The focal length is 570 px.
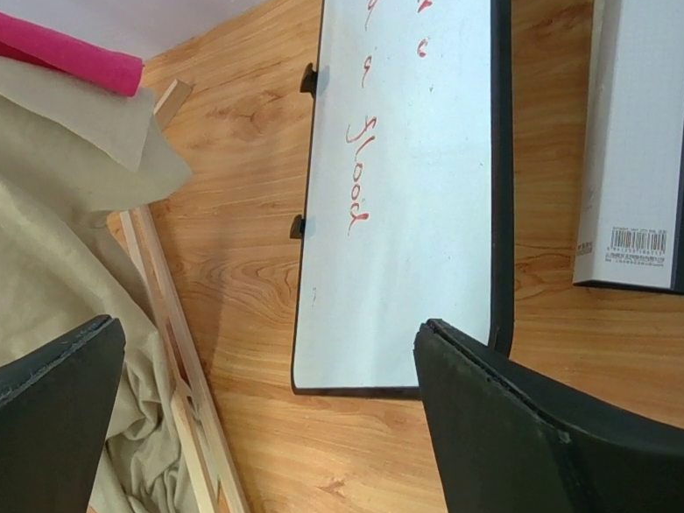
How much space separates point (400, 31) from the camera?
1.027ft

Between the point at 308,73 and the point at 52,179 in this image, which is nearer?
the point at 52,179

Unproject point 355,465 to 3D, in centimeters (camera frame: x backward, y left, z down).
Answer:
(-42.8, -0.9, 15.7)

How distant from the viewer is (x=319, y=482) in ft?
1.455

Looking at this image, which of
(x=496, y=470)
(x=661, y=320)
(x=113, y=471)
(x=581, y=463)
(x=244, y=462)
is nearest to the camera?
(x=581, y=463)

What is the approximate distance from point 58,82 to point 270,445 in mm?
334

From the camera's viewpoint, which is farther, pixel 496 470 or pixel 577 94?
pixel 577 94

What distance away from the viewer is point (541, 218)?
0.392 meters

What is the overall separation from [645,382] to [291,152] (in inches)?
14.10

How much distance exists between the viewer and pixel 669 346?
0.331 m

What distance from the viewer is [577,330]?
36.1 centimetres

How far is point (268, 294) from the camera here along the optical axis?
532 millimetres

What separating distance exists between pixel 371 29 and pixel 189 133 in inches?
15.00

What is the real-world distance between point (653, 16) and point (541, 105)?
81mm

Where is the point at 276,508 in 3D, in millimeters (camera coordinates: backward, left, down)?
(-462, 55, 209)

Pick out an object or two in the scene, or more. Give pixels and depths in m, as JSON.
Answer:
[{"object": "white writing board", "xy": [398, 144], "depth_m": 0.291}]

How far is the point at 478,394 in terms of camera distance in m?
0.106

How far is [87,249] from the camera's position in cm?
41.5
